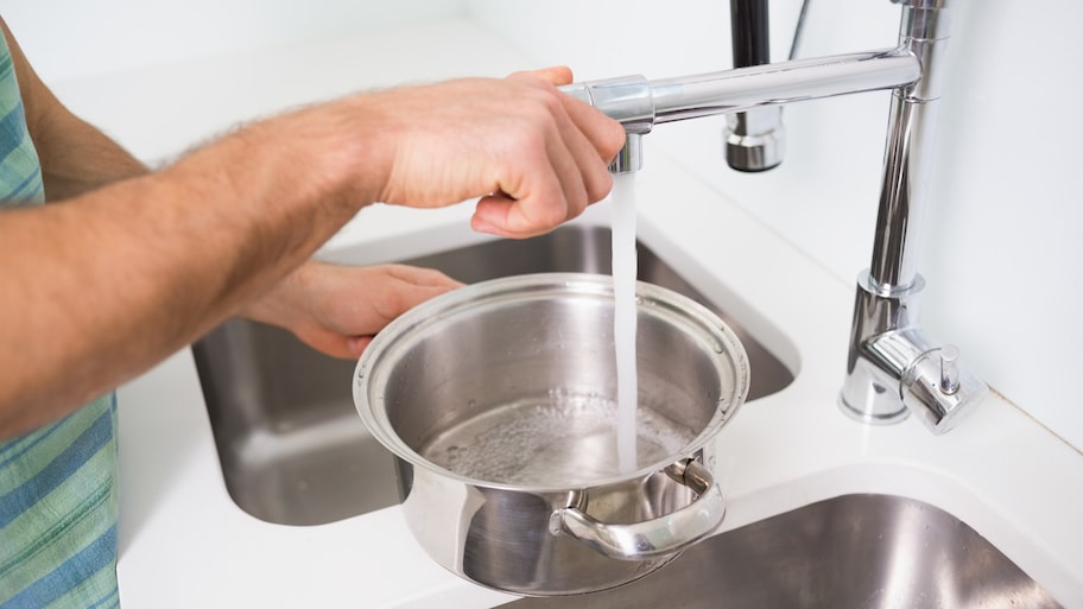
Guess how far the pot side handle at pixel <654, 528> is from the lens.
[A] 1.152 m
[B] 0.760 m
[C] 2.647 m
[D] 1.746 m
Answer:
B
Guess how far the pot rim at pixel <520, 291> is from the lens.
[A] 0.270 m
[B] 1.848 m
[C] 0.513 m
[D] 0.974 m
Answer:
D
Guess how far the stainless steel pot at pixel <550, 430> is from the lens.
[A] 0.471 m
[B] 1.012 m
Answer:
B
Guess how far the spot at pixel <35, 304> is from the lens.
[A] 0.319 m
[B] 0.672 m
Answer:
B
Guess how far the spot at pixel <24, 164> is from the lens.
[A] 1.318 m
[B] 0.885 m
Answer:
B
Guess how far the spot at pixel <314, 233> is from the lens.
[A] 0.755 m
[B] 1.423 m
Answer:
A
